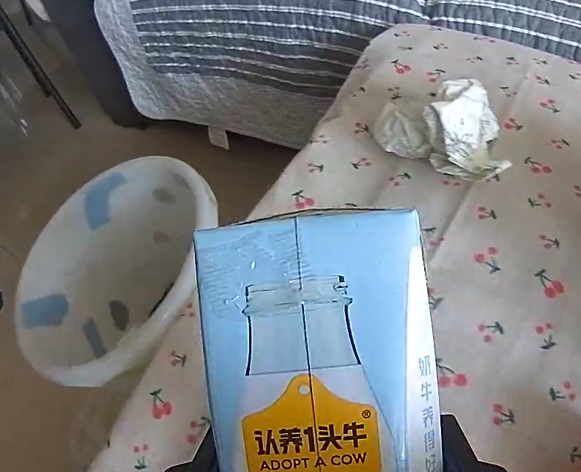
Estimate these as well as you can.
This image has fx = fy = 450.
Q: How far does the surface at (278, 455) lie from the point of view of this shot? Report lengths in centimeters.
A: Roughly 8.5cm
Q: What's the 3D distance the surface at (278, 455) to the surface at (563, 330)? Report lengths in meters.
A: Roughly 0.176m
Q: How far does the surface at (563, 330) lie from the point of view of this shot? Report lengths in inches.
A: Roughly 7.6in
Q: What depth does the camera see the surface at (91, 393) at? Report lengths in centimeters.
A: Roughly 46.2cm
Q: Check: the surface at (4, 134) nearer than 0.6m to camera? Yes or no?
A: No
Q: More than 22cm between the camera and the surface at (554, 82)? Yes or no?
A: Yes
